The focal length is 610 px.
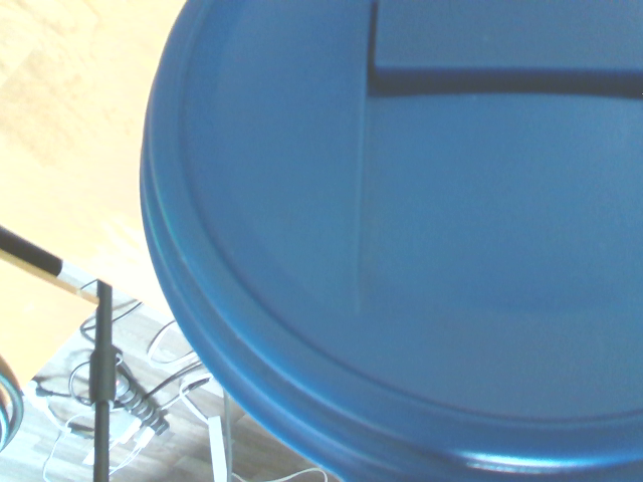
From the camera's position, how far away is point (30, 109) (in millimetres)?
363

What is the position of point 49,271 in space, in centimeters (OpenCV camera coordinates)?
(-29.6, 3.9, 66.7)

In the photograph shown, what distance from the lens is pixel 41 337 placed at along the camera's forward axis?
0.68m

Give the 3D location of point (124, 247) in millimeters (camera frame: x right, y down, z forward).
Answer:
(-140, 9, 431)

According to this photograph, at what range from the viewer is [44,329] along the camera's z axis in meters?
0.68

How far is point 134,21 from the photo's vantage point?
0.35 m

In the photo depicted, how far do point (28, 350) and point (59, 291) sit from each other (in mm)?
88

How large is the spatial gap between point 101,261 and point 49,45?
153mm

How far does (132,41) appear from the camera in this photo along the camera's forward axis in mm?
353

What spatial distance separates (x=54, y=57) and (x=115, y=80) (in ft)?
0.11

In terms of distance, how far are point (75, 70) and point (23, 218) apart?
10.9cm

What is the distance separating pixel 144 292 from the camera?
17.97 inches

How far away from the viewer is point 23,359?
691mm

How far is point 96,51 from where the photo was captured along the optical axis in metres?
0.35

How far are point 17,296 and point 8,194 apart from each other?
296mm

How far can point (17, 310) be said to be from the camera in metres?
0.65

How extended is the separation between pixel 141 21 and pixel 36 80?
71 mm

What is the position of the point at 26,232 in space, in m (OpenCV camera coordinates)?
(-0.196, -0.002, 0.408)
